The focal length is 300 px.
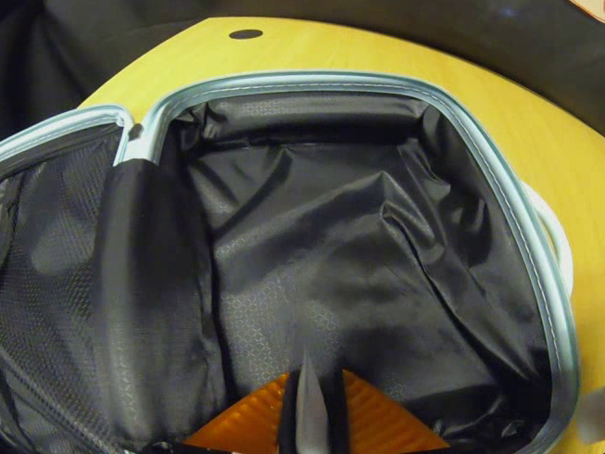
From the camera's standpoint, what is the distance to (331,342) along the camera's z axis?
0.529 feet

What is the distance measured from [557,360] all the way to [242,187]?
0.250 metres

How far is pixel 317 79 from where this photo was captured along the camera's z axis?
0.200 meters

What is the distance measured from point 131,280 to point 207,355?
6.1cm

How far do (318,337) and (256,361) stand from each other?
0.040 metres

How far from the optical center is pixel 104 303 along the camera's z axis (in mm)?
101

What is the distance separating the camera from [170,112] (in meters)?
0.174

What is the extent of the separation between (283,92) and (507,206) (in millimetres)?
183

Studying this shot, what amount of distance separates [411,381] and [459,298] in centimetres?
7.3

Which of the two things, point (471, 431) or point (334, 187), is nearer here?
point (471, 431)

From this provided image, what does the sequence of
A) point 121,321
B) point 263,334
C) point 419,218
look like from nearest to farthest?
point 121,321 < point 263,334 < point 419,218

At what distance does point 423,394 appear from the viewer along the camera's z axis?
0.143 meters

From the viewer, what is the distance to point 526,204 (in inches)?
6.02

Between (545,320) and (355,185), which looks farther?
(355,185)

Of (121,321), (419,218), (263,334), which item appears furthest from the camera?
(419,218)

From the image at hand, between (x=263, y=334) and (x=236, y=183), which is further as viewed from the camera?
(x=236, y=183)

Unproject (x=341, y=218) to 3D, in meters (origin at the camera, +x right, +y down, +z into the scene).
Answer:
(0.027, -0.007, 0.205)

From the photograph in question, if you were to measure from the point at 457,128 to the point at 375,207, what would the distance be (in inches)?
3.92

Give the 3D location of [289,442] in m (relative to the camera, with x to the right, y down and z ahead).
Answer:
(-0.006, 0.080, 0.073)

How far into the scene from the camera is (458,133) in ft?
0.652

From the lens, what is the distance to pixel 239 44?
35.6cm

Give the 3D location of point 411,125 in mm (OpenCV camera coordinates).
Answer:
(90, -100, 226)

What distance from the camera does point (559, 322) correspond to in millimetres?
118
